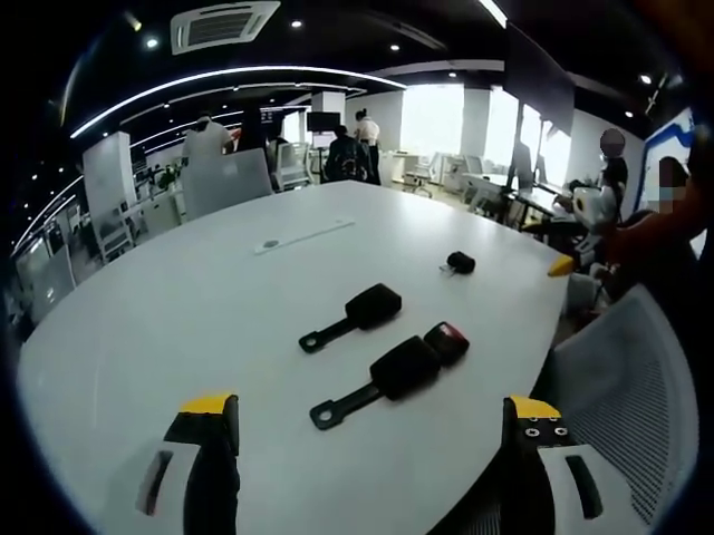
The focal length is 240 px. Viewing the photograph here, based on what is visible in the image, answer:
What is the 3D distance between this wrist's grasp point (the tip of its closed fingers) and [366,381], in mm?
153

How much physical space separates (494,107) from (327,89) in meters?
3.964

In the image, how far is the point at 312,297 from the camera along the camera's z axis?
382 mm

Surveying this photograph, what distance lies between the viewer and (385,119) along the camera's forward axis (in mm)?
4970

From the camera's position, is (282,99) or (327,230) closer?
(327,230)

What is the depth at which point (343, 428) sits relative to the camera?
210 mm

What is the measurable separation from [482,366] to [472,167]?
115.12 inches

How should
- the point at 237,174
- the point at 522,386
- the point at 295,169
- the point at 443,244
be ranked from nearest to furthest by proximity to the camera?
the point at 522,386 < the point at 443,244 < the point at 237,174 < the point at 295,169

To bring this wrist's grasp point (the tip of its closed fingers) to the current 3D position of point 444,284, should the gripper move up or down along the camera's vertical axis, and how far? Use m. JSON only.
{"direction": "up", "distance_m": 0.061}

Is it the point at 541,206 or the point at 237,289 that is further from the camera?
the point at 541,206

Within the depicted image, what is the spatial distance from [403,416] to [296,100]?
7.389 meters

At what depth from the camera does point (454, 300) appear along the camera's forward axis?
0.383 metres

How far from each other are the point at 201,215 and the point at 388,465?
3.699 feet

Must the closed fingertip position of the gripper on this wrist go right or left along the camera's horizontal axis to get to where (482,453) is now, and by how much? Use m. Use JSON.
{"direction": "right", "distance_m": 0.114}

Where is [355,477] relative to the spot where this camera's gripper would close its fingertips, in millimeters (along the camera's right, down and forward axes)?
(-16, 120, 52)

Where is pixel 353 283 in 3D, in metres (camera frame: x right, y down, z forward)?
(-0.028, -0.004, 0.416)

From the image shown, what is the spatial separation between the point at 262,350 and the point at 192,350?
0.397 feet

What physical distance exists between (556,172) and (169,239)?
4.922m

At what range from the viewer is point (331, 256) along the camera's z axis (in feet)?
1.617

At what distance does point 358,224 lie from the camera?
0.645m

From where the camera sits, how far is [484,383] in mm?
251

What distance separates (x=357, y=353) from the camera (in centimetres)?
29.2

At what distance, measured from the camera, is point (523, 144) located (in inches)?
31.36

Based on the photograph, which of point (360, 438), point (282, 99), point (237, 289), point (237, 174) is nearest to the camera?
point (360, 438)

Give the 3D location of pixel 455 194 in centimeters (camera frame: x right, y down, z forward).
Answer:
(163.0, -172.3, 400.2)

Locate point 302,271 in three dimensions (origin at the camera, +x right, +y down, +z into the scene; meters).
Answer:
(-0.128, -0.029, 0.447)

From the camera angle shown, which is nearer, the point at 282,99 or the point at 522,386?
the point at 522,386
